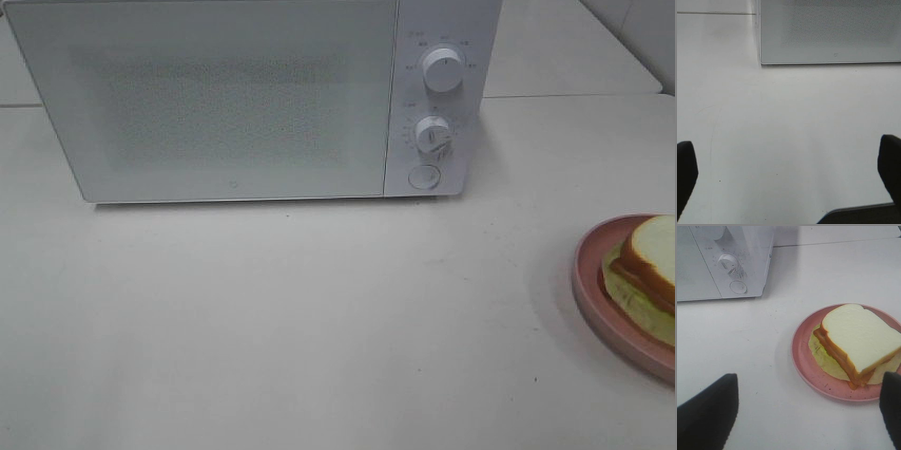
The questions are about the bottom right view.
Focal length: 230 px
The sandwich located at (861, 340), relative to the gripper: left side or right side?
[a] left
[b] right
b
Quick one: depth of the round pink plate located at (805, 359)?
[a] 23.7 cm
[b] 77.7 cm
[c] 42.9 cm
c
how far forward must the claw go to be level with the sandwich located at (861, 340)
[a] 24.6 cm
[b] 15.3 cm
a
